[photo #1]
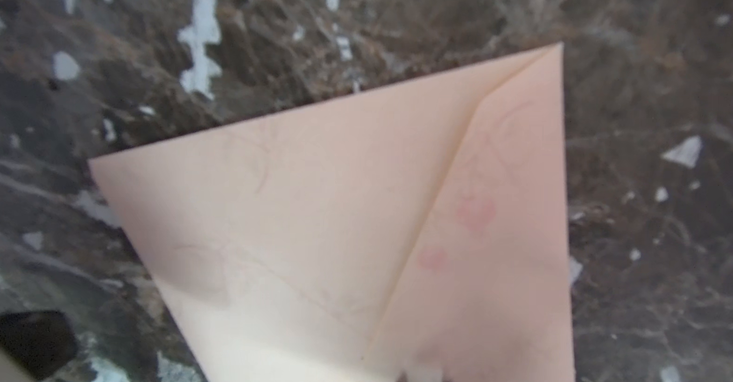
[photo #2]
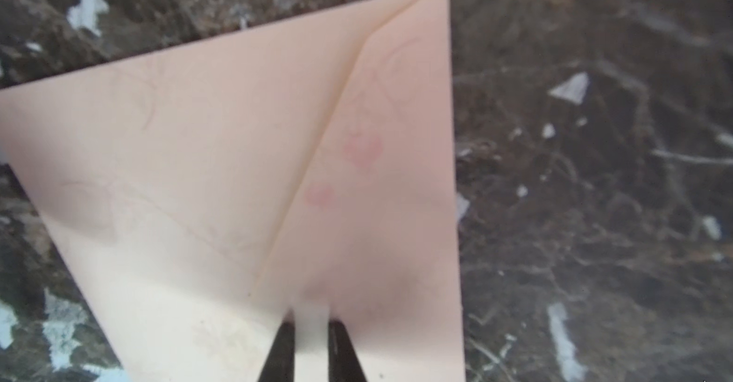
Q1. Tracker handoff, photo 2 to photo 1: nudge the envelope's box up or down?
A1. Down.

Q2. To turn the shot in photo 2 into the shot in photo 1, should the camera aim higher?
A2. Yes.

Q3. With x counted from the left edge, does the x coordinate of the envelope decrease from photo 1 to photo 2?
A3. Yes.

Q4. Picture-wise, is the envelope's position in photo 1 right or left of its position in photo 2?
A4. Right.

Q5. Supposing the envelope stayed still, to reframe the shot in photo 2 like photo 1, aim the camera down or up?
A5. Up.

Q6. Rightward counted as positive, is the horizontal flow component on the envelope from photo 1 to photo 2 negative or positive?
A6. Negative.

